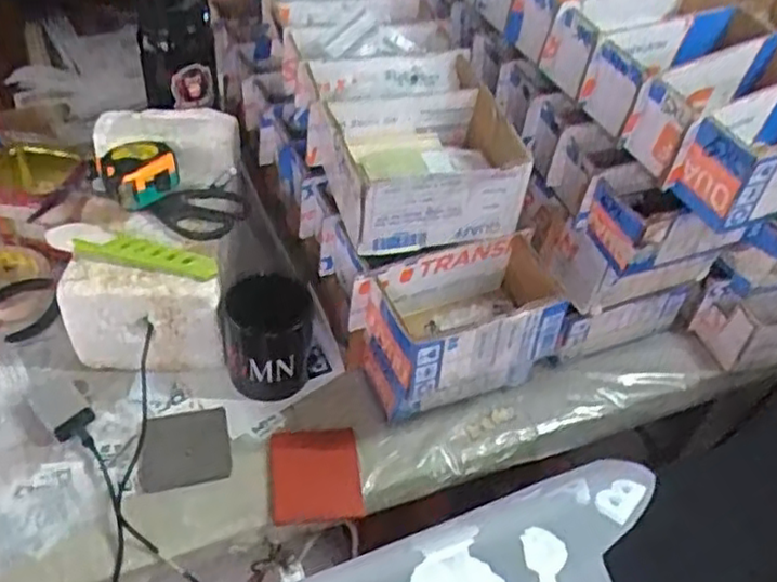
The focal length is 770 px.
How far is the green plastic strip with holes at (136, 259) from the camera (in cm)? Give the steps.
Endpoints: (73, 240), (218, 269)
True size ≈ 13.5 cm
Apparent size = √((218 - 73)² + (269 - 240)²) = 148 px
Distance from the camera = focal length · true size / apparent size = 770 · 13.5 / 148 = 70.2 cm
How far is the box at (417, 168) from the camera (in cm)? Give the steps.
Endpoints: (321, 165), (532, 165)
True size ≈ 19.4 cm
Apparent size = 532 - 321 = 211 px
Distance from the camera = focal length · true size / apparent size = 770 · 19.4 / 211 = 70.8 cm
